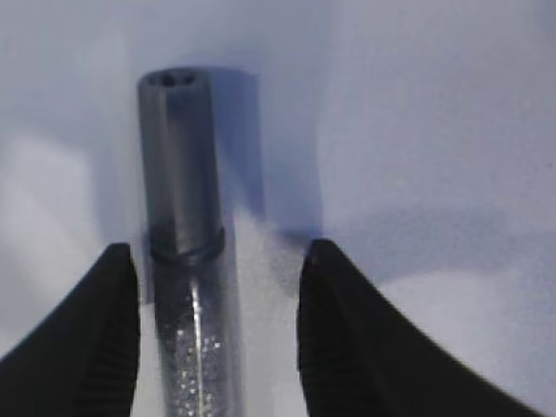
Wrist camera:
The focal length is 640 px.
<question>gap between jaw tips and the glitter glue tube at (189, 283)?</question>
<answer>15 millimetres</answer>
